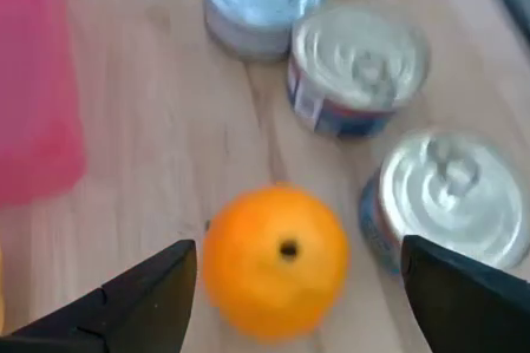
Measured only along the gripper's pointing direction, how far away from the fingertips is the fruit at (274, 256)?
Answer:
Still 1.3 in.
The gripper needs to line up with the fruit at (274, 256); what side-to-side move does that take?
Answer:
0.2 in left or so.
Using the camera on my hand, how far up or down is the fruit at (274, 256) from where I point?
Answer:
I'd say 0.9 in down.
